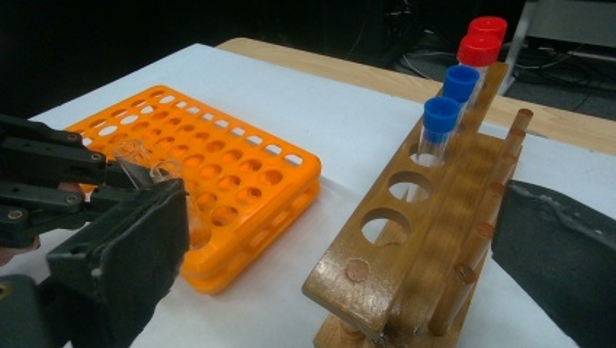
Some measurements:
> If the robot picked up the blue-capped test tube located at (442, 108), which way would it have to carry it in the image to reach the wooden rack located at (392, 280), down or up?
down
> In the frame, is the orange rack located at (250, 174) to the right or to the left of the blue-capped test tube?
left
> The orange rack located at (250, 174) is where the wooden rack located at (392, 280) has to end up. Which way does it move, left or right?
left
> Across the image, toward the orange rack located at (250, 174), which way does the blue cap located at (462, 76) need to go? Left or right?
left
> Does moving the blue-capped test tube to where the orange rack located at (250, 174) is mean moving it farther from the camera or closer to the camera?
farther
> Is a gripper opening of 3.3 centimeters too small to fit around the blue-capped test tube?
no
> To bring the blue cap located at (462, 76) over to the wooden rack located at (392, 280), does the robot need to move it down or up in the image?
down
